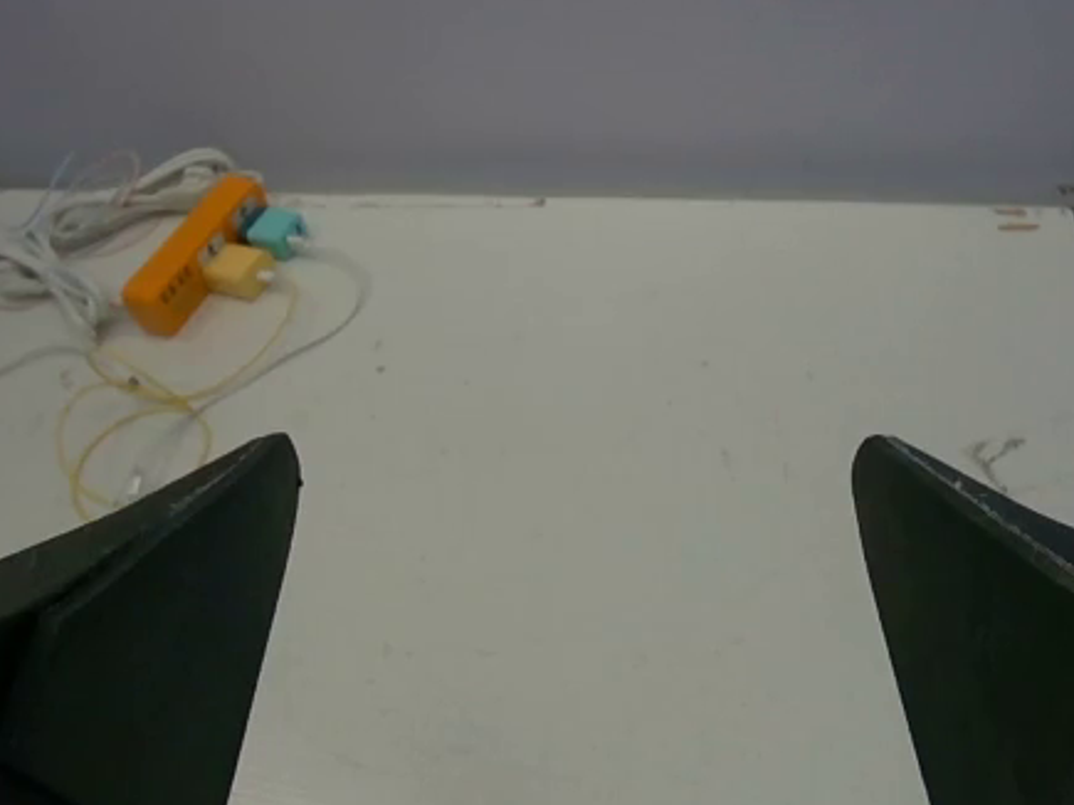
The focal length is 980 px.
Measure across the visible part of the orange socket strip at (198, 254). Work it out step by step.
Physical span ≈ 15.8 cm
Edge pixels: (139, 322), (258, 186)
Apparent span = √((258 - 139)² + (322 - 186)²) = 181 px
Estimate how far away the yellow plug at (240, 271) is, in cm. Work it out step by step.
Physical span ≈ 6.2 cm
Edge pixels: (203, 264), (276, 278)
Apparent span = √((276 - 203)² + (278 - 264)²) = 74 px
Depth = focal length · physical span / apparent span = 980 · 6.2 / 74 = 82.1 cm
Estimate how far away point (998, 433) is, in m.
0.647
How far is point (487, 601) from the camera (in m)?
0.608
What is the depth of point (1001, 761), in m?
0.098
